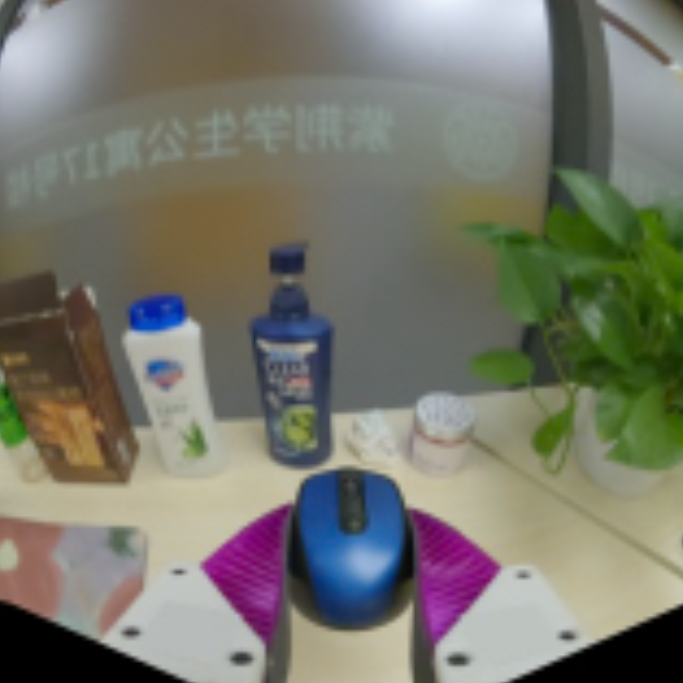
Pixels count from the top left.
Measured from the camera, the spot at pixel <602, 367> is 30.3 cm away.
The spot at pixel <550, 532> lies at roughly 31.8 cm from the camera.
The range from the camera to the spot at pixel <141, 472> is 39.4 cm.
